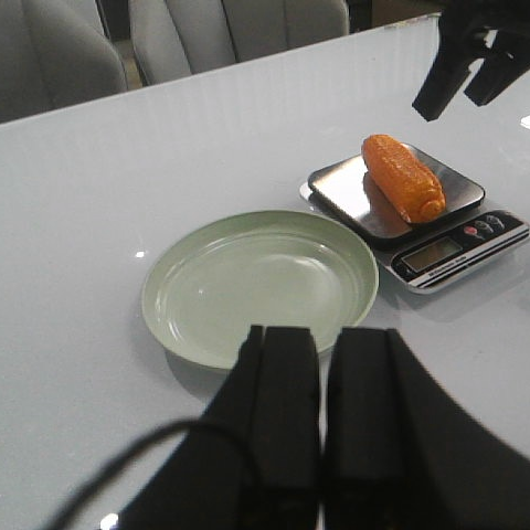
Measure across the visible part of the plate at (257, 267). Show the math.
True size ~ 19.4 cm
Edge pixels: (142, 307), (375, 267)
Size in the image = sqrt((375 - 142)**2 + (307 - 267)**2) = 236 px
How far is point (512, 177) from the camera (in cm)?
61.8
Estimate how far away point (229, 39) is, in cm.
120.8
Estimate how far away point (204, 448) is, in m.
0.073
